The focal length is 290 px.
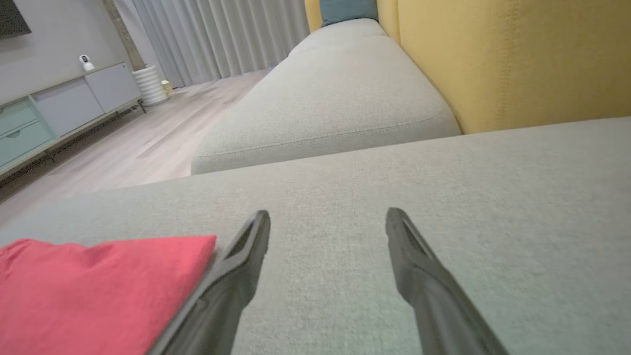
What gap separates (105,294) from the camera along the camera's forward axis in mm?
178

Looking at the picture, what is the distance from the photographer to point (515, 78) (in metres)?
0.41

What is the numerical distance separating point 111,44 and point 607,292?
3932 mm

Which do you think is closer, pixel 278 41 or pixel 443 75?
pixel 443 75

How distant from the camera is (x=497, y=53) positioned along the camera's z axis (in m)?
0.42

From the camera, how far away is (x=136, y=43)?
3.44 meters

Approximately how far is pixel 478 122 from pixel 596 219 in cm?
34.8

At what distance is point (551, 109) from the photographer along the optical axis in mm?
406

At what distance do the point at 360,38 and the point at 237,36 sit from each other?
2.69 m

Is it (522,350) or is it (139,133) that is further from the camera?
(139,133)

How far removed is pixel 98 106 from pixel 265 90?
238.9 cm

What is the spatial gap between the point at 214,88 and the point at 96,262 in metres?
3.42

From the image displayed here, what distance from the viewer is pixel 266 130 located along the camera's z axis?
591 millimetres

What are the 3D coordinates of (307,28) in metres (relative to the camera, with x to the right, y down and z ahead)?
(-0.086, -1.705, 3.404)

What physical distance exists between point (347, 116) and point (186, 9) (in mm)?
3765

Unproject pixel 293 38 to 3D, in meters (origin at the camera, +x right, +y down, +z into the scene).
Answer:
(-0.259, -1.623, 3.474)

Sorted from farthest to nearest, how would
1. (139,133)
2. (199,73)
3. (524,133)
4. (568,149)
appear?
(199,73) → (139,133) → (524,133) → (568,149)

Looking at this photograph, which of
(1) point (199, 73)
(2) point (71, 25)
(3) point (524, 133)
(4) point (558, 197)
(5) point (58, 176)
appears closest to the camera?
(4) point (558, 197)

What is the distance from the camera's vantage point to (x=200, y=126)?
6.870 ft

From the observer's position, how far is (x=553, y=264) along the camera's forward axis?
6.32 inches

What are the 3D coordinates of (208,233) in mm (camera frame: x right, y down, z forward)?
(-99, 52, 267)

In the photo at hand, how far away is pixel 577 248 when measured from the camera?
6.53 inches
